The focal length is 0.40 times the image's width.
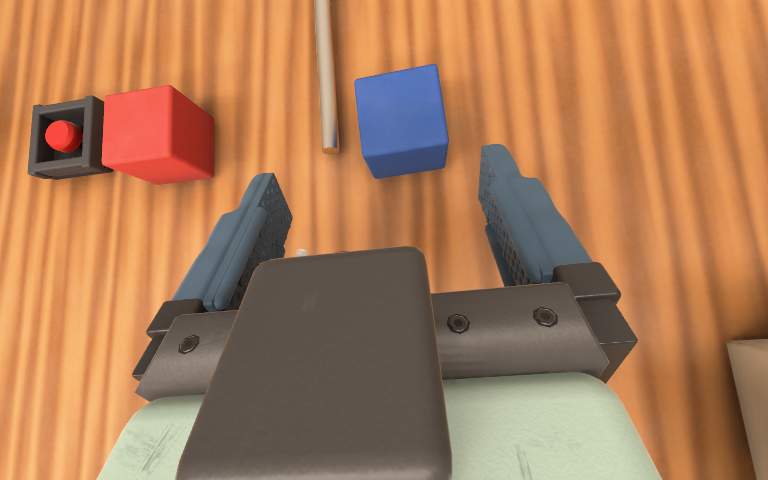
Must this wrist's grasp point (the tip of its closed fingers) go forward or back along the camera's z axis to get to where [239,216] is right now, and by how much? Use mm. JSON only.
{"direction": "back", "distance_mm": 30}

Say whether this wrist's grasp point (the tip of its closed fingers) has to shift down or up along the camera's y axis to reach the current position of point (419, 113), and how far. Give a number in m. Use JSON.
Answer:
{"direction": "up", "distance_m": 0.053}

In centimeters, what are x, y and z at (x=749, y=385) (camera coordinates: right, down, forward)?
(21.9, 8.7, 19.4)

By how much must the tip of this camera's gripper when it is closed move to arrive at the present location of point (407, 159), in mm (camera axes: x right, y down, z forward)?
(18, -28, 63)

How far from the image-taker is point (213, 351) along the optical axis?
0.236 feet

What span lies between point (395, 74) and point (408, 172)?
0.07m

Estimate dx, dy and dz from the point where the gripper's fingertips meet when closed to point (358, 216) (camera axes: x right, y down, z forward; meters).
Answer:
(-0.017, 0.009, 0.095)

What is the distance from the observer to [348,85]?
0.27m

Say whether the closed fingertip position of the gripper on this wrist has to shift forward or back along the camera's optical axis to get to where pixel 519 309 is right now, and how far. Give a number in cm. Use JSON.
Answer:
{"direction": "back", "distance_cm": 8.7}

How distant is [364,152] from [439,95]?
60mm

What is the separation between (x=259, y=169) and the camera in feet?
0.88

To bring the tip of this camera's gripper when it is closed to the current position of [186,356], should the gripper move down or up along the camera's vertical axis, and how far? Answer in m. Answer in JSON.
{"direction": "down", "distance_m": 0.053}

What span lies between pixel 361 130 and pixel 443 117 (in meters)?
0.05

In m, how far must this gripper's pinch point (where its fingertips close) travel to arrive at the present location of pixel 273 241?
0.06

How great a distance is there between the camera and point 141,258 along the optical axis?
0.891 ft

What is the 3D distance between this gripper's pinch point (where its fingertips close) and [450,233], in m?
0.10

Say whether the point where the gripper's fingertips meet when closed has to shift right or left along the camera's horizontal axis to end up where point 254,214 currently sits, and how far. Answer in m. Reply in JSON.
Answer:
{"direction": "left", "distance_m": 0.049}

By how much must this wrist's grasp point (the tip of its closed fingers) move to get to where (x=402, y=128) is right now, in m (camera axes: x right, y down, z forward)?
(0.014, -0.044, 0.049)

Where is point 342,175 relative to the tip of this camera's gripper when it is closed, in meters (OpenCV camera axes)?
(-0.031, -0.025, 0.102)

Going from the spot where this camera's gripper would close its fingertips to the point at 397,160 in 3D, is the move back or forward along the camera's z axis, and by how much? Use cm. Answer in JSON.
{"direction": "forward", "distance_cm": 6.3}
